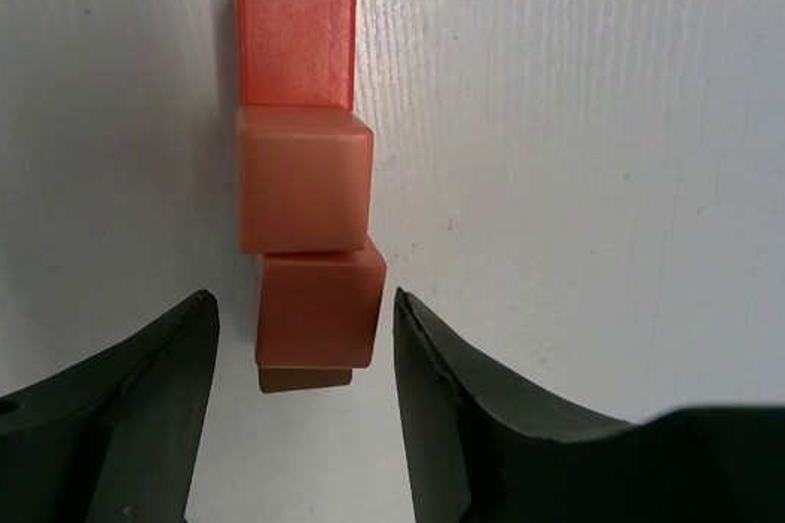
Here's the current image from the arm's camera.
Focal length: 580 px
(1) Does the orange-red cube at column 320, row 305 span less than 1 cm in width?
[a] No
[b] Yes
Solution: [a] No
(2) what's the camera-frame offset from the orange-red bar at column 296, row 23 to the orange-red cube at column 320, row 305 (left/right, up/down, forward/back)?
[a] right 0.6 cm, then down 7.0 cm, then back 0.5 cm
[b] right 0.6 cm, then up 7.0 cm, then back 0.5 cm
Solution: [a] right 0.6 cm, then down 7.0 cm, then back 0.5 cm
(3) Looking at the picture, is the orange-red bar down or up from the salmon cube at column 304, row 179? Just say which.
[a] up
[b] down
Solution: [a] up
